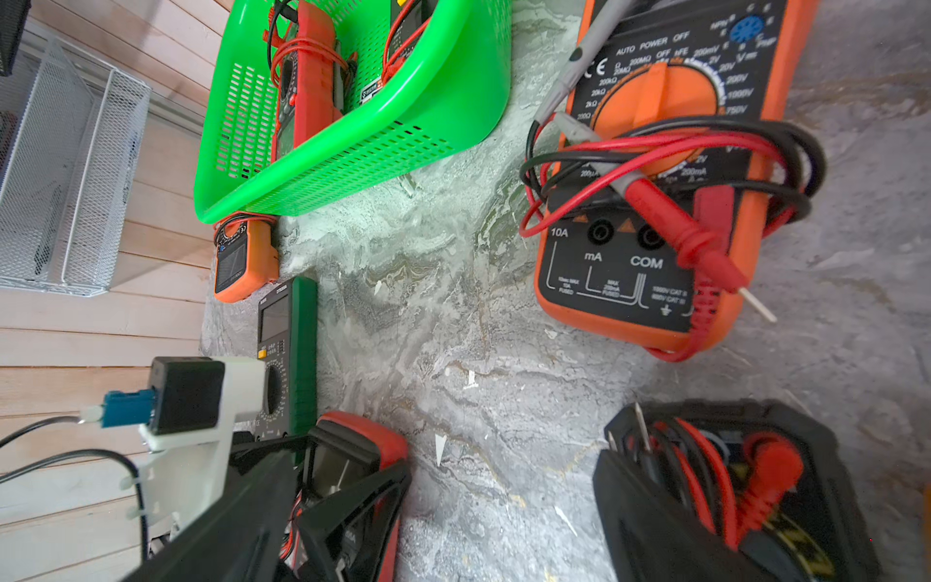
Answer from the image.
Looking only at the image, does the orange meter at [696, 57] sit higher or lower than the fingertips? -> The orange meter at [696, 57] is higher in the image.
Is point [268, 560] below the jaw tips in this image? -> Yes.
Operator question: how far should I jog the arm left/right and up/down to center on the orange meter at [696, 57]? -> 9.3 centimeters to the right and 10.5 centimeters up in the gripper's frame.
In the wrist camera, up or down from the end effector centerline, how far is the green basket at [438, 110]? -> That's 8.9 centimeters up, gripper frame.
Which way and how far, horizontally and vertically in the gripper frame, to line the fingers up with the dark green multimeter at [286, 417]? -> To line the gripper up with the dark green multimeter at [286, 417] in its own frame, it should move 15.0 centimeters to the left and 14.7 centimeters down.
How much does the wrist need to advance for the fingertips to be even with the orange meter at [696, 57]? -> Approx. 8.4 centimeters.
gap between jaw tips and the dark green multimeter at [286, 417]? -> I'd put it at 26.1 centimeters.
